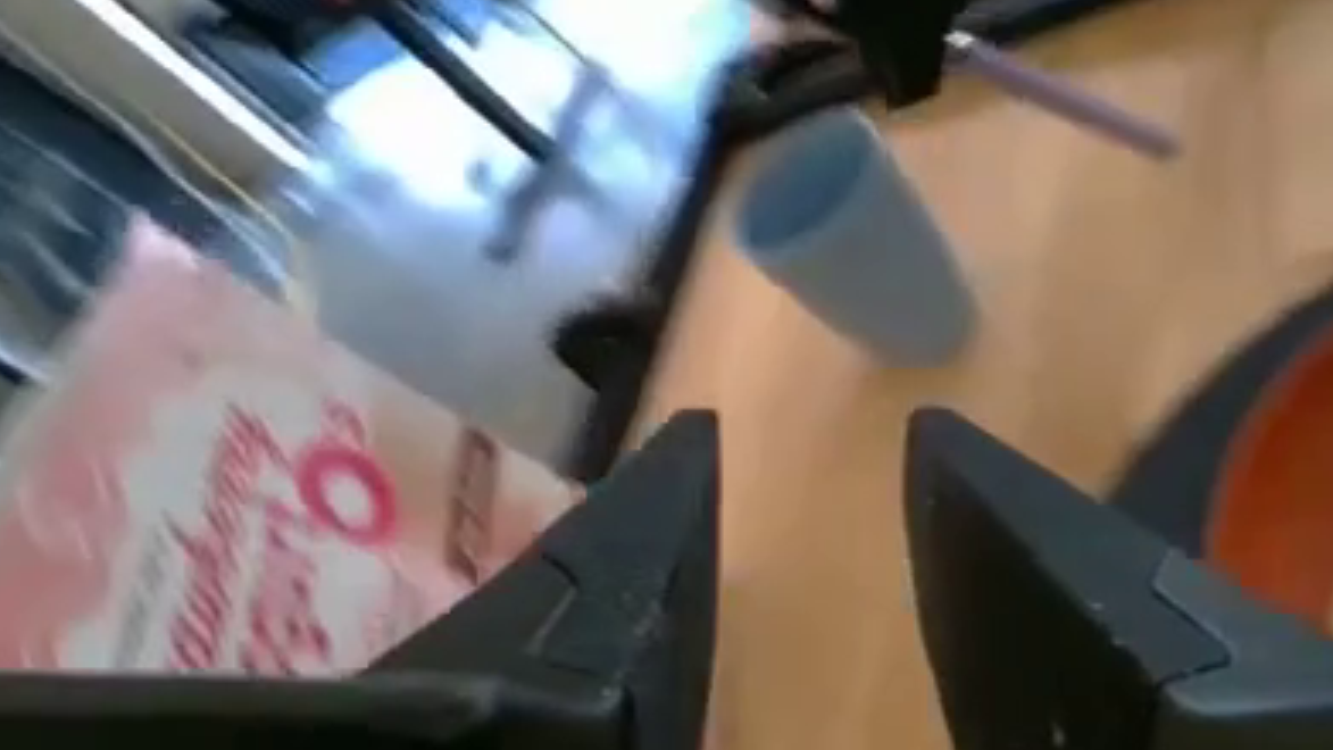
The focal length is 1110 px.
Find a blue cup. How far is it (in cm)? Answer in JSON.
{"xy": [836, 226], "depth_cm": 43.7}
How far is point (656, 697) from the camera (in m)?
0.07
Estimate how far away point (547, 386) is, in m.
2.52
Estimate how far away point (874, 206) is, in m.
0.44
